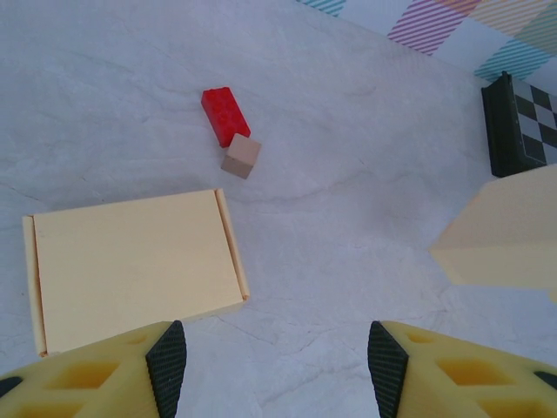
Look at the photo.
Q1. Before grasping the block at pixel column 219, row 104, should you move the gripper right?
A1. No.

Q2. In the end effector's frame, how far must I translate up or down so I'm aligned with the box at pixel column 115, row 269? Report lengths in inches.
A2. You'd move 3.2 in down.

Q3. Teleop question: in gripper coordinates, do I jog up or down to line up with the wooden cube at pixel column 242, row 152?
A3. Go down.

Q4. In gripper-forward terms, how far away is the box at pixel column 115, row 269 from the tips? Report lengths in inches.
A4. I'd say 5.6 in.

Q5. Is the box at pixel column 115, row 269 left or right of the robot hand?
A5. That's left.

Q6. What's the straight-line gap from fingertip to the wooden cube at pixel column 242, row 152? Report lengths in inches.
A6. It measures 10.7 in.

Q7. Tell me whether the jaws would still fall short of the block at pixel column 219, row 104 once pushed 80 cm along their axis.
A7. No.

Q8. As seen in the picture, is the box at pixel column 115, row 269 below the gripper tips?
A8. No.

